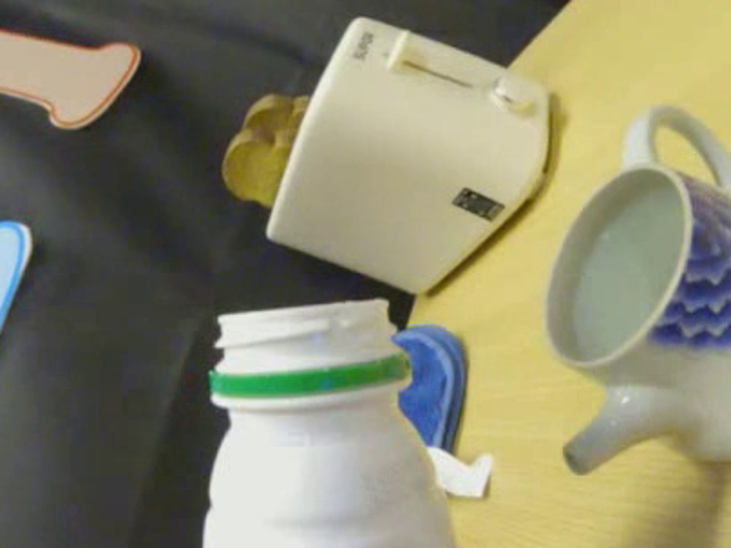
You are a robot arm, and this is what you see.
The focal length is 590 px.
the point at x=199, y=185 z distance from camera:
504 millimetres
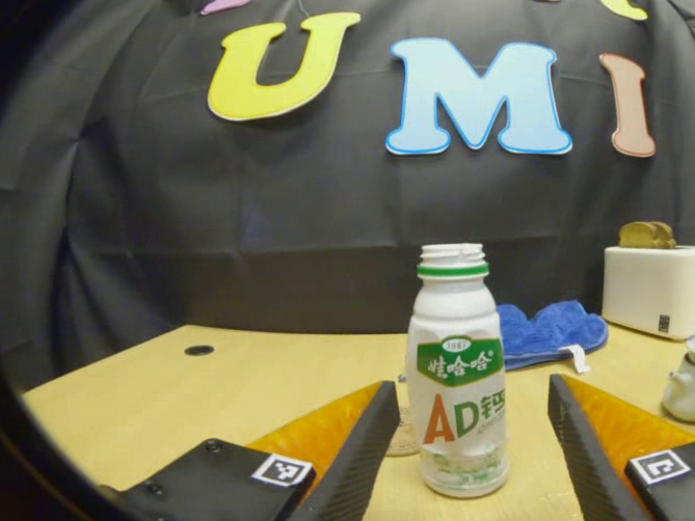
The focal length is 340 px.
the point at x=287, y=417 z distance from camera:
319 millimetres
